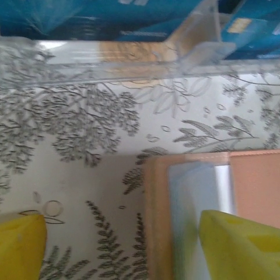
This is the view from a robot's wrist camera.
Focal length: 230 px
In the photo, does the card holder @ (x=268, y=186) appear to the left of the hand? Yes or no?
no
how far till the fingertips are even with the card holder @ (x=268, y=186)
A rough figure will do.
5cm
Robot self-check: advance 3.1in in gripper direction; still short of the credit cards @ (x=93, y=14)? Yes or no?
no
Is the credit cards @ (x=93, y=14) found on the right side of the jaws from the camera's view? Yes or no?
no
